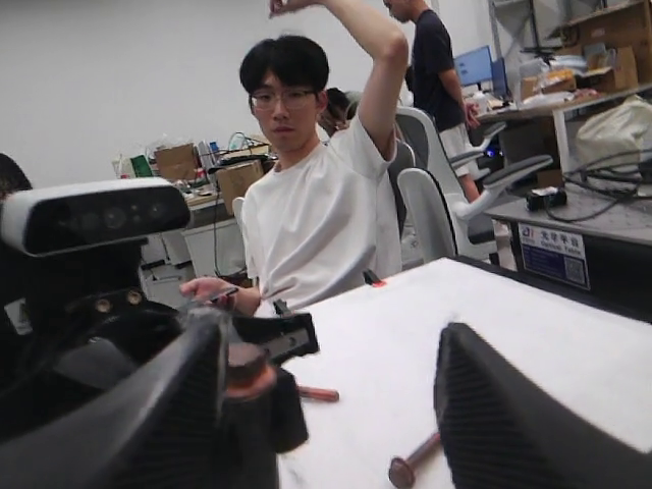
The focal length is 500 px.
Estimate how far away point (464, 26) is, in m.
4.477
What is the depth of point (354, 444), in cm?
38.7
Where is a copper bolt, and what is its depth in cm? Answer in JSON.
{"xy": [401, 469], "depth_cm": 33.1}
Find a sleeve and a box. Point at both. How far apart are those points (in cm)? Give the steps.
Sleeve: pixel (372, 168), depth ≈ 92.9 cm
Box: pixel (177, 163), depth ≈ 348.0 cm
Offset in the image plane ≈ 119.9 cm
Depth offset = 348.0 - 92.9 = 255.1 cm
Straight-line distance = sqrt(offset in the image plane^2 + depth offset^2) = sqrt(119.9^2 + 255.1^2) = 281.9 cm
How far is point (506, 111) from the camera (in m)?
3.304
